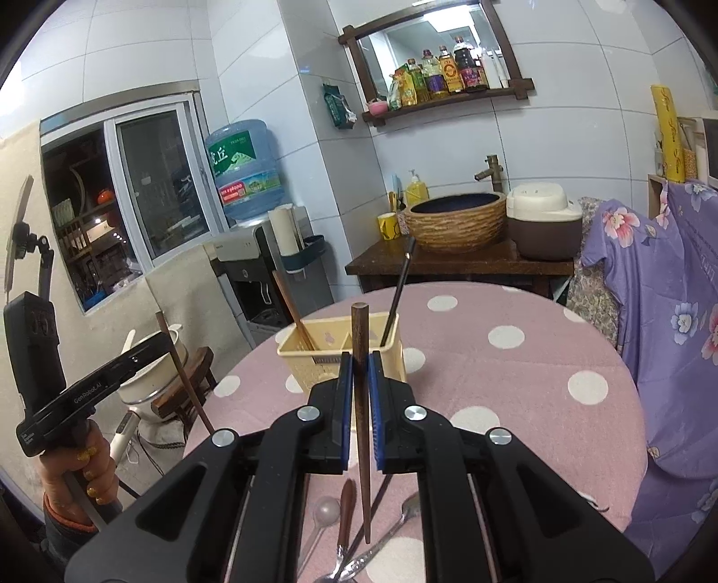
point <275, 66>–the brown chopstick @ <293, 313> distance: 105.6 centimetres.
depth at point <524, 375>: 35.5 centimetres.
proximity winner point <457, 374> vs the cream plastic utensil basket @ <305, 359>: The cream plastic utensil basket @ <305, 359>.
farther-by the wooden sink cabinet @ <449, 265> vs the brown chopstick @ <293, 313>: 44.5 centimetres.
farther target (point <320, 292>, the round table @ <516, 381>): Point <320, 292>.
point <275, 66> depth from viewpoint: 79.7 centimetres.
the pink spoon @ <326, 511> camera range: 24.4 centimetres.
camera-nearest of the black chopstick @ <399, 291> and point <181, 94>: The black chopstick @ <399, 291>.
